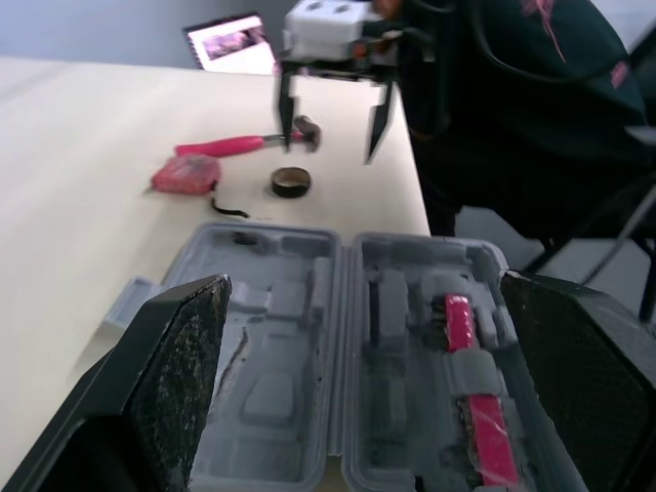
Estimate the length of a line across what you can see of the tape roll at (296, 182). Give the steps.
Real span: about 3.9 cm
Endpoints: (272, 182), (311, 182)
Apparent span = 311 - 272 = 39 px
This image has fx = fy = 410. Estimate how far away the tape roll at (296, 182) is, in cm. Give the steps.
Distance = focal length * real span / apparent span = 410 * 3.9 / 39 = 41.0 cm
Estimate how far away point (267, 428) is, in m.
0.205
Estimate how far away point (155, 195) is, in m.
0.383
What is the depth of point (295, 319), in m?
0.260
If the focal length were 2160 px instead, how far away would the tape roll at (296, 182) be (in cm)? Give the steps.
Distance = focal length * real span / apparent span = 2160 * 3.9 / 39 = 216.0 cm
